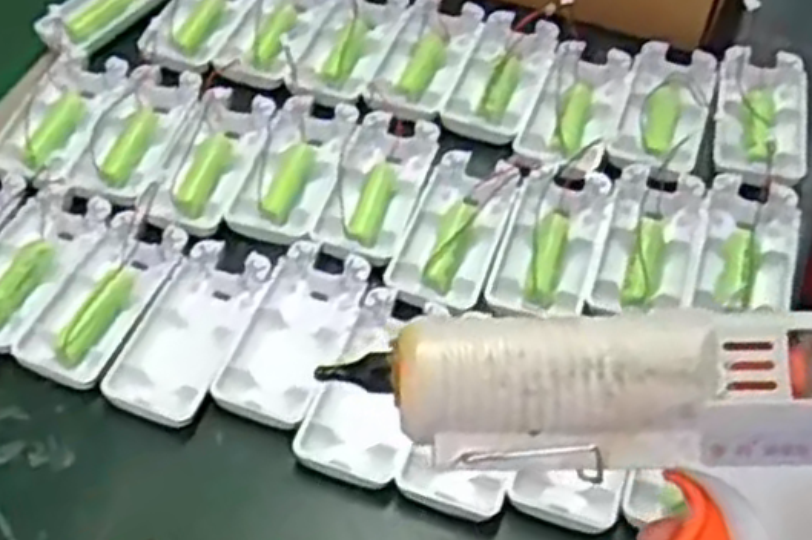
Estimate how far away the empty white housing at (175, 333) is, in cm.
49.2
